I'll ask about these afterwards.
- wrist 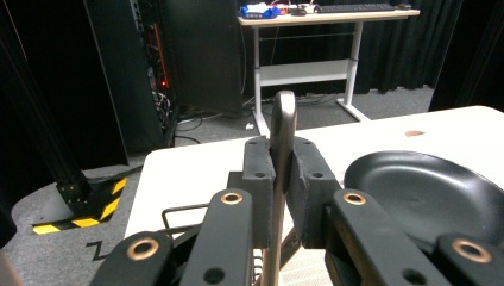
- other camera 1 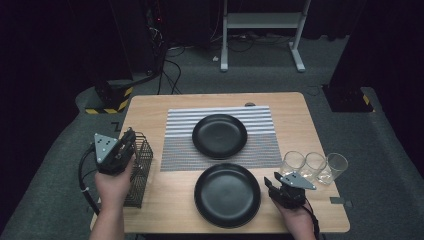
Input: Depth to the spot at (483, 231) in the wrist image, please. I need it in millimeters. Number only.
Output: 319
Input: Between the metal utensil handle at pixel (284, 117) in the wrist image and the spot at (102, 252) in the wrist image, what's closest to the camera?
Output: metal utensil handle at pixel (284, 117) in the wrist image
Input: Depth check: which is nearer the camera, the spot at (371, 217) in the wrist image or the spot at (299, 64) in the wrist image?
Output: spot at (371, 217) in the wrist image
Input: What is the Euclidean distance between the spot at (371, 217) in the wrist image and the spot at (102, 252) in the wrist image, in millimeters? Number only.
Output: 1252
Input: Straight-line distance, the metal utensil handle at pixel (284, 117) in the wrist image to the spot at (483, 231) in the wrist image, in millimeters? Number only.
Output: 375
